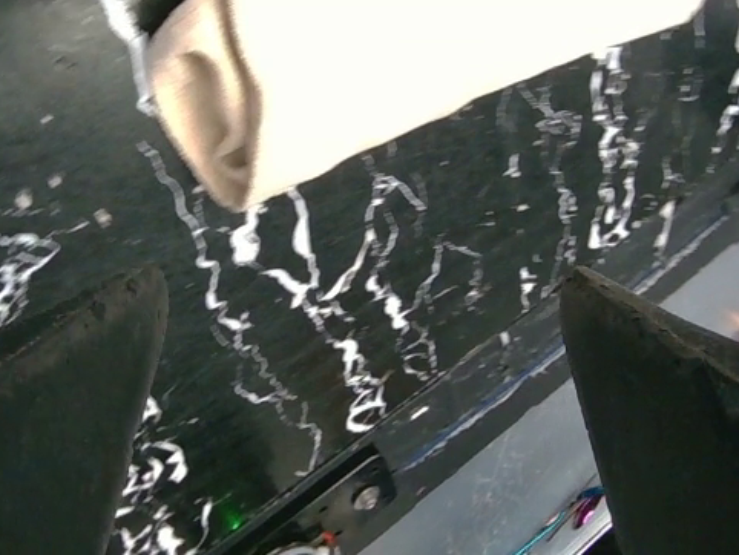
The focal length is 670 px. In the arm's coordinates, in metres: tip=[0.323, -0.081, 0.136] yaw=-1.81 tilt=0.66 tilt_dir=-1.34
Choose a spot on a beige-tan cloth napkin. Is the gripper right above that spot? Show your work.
Beige-tan cloth napkin: pixel (380, 3)
Where the gripper would land: (176, 93)
Offset right in the picture ≈ 0.074 m
Offset up in the picture ≈ 0.021 m
Picture right, in the arm's axes = (cos(yaw), sin(yaw)) = (cos(-1.81), sin(-1.81)) = (-0.237, -0.972)
Picture up, in the arm's axes = (-sin(yaw), cos(yaw)) = (0.972, -0.237)
Move = offset right × picture right + offset up × picture up = 0.074 × (-0.237, -0.972) + 0.021 × (0.972, -0.237) = (0.003, -0.077) m
New position = tip + move = (0.323, -0.081) + (0.003, -0.077) = (0.326, -0.158) m
Distance to move = √(0.003² + (-0.077)²) = 0.077 m
Lined up (within 0.02 m)? 0.077 ≥ 0.02, so no
